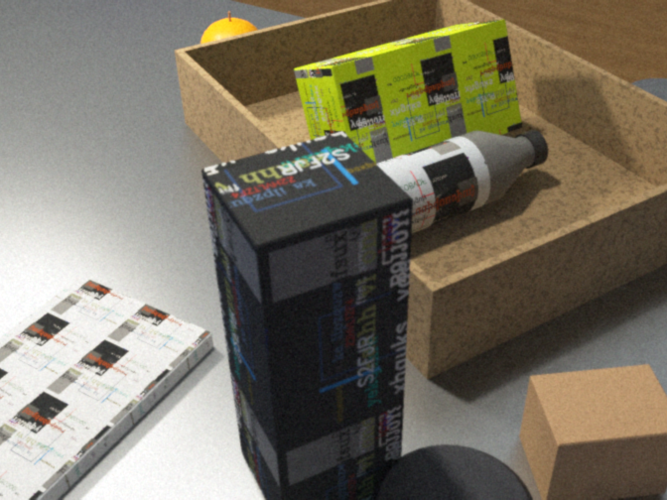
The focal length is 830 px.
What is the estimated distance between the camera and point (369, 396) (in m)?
0.41

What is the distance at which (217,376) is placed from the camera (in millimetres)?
539

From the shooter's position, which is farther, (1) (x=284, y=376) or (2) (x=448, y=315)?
(2) (x=448, y=315)

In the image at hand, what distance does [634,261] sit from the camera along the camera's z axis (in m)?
0.59

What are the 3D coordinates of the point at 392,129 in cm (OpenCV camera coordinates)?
(4.8, -9.7, 66.5)

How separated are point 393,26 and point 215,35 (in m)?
0.18

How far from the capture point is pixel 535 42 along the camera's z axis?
76.8 cm

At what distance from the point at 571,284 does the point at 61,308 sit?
1.156 feet

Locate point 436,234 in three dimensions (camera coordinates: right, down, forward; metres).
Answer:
(0.081, -0.012, 0.650)

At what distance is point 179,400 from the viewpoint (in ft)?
1.72

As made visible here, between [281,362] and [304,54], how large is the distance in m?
0.53

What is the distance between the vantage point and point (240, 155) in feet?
2.29

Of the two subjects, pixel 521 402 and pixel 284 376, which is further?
pixel 521 402

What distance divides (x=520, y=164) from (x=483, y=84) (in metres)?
0.08

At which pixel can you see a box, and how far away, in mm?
(314, 313), 357 mm

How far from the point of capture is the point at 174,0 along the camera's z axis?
1.06 m

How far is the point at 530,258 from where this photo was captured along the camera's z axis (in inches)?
20.54

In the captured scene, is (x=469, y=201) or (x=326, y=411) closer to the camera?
(x=326, y=411)
